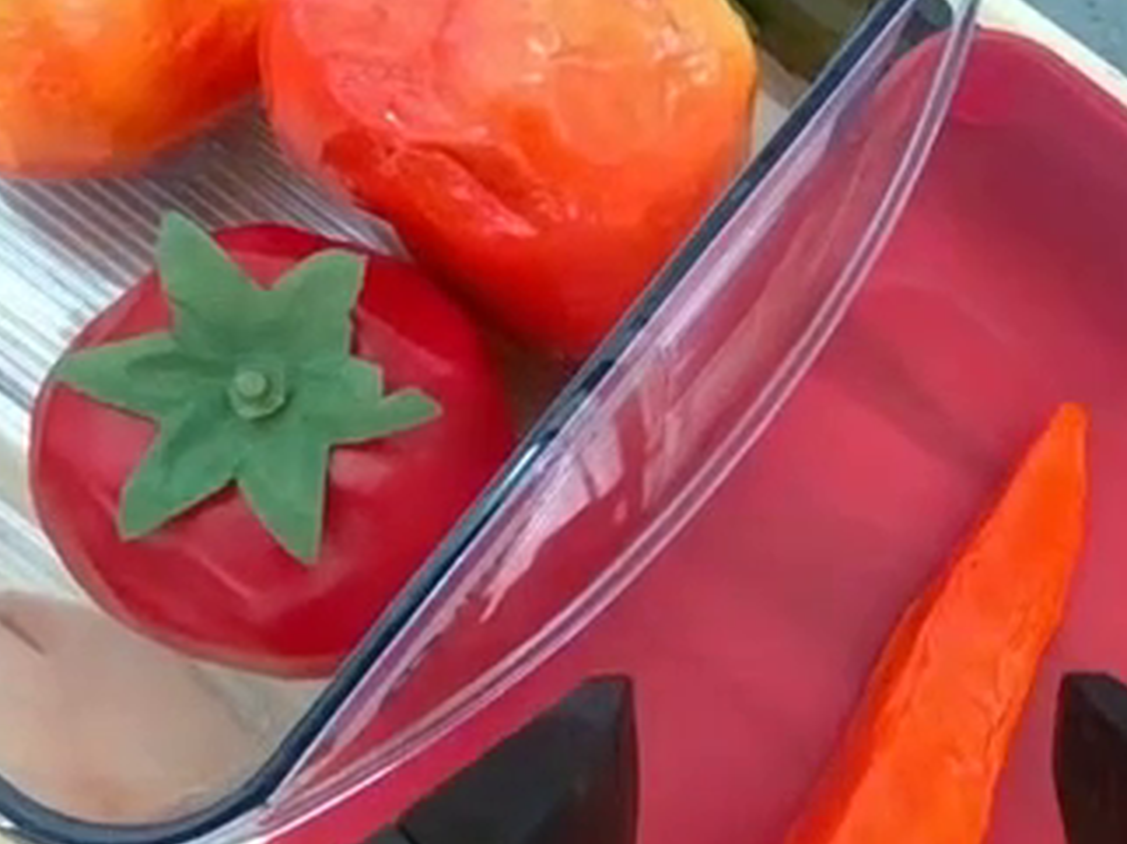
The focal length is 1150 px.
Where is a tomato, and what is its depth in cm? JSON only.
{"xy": [274, 439], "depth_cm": 14.9}
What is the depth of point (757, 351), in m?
0.131
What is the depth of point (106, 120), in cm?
17.9
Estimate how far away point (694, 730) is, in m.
0.211
